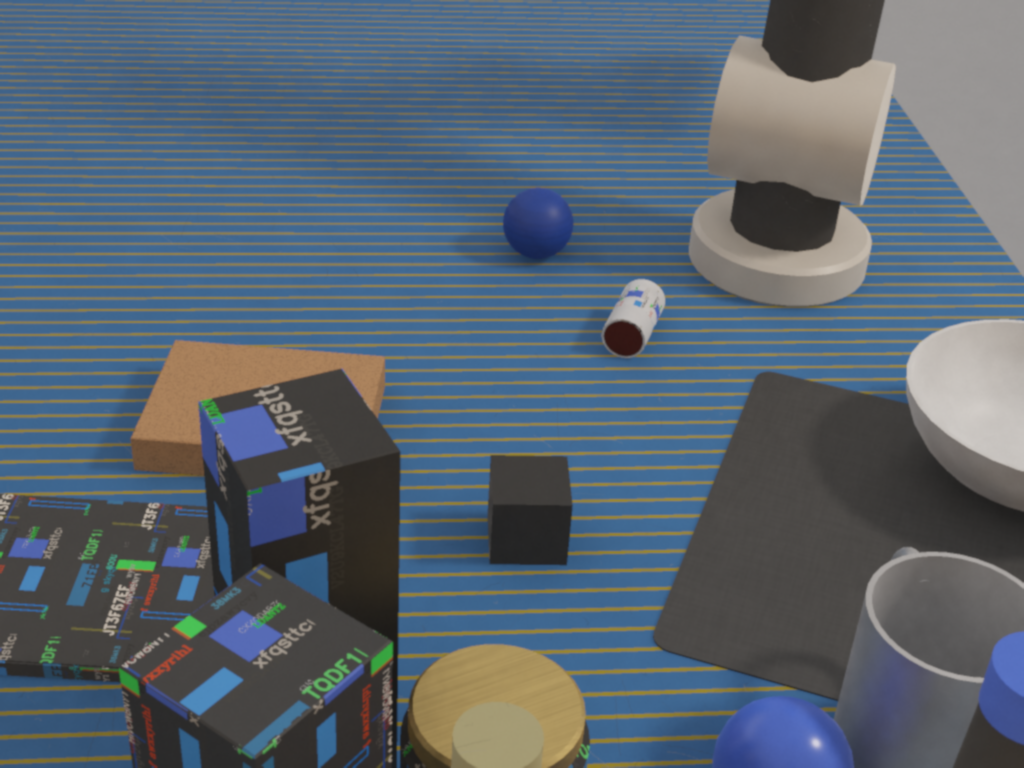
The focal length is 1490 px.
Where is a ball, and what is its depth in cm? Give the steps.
Position in the image: (538, 223)
Opposite edges: (538, 188), (538, 258)
Span in pixels = 258 - 188 = 70 px
Physical span ≈ 5.5 cm
Depth = focal length × physical span / span in pixels = 1490 × 5.5 / 70 = 117.1 cm
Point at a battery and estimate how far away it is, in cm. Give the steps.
Position in the image: (633, 318)
Opposite edges: (614, 308), (653, 328)
Span in pixels = √((653 - 614)² + (328 - 308)²) = 44 px
Physical span ≈ 3.2 cm
Depth = focal length × physical span / span in pixels = 1490 × 3.2 / 44 = 108.4 cm
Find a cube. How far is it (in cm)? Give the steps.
Position in the image: (529, 510)
Opposite edges: (530, 456), (530, 564)
Span in pixels = 564 - 456 = 108 px
Physical span ≈ 6.5 cm
Depth = focal length × physical span / span in pixels = 1490 × 6.5 / 108 = 89.7 cm
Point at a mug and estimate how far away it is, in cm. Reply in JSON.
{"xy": [936, 630], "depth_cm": 79.0}
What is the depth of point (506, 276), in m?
1.18
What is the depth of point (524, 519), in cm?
88.0
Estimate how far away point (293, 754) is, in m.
0.54
